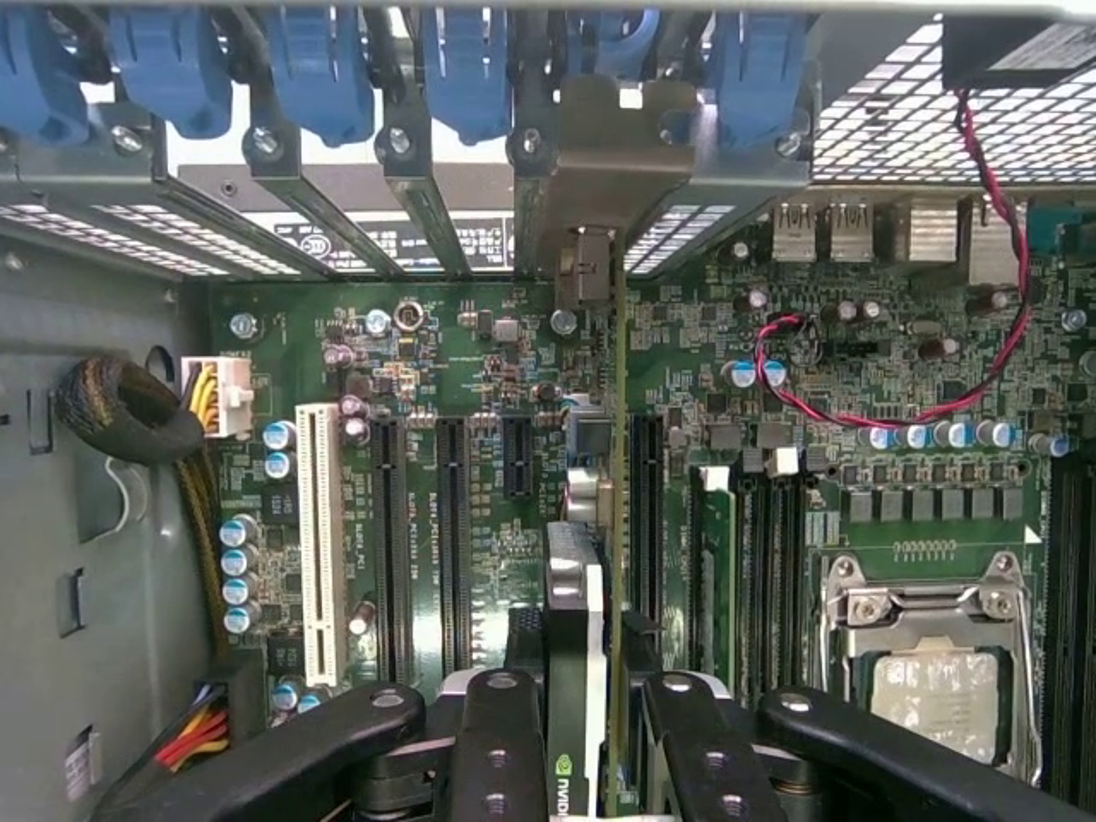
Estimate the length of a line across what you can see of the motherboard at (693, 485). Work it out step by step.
Real span ≈ 27.5 cm
Edges: (218, 449), (1051, 513)
Span in pixels = √((1051 - 218)² + (513 - 449)²) = 835 px
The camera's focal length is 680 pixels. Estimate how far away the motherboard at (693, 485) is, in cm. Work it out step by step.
Depth = focal length · real span / span in pixels = 680 · 27.5 / 835 = 22.4 cm
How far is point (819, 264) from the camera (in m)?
0.214
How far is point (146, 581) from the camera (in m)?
0.184
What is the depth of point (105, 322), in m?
0.168
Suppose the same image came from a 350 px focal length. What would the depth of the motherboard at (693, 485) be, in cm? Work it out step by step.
Depth = focal length · real span / span in pixels = 350 · 27.5 / 835 = 11.5 cm
